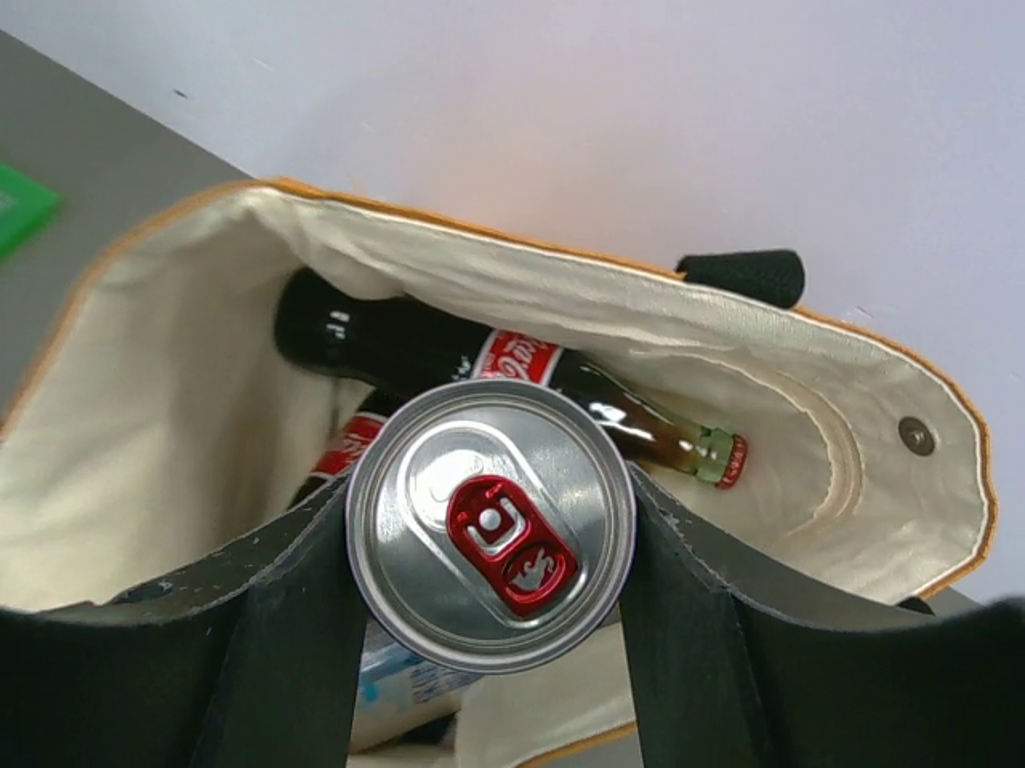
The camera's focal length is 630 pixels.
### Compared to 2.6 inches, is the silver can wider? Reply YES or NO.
NO.

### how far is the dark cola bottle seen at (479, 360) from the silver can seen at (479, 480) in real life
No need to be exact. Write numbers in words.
Eight inches.

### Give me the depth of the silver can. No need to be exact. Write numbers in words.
Four inches.

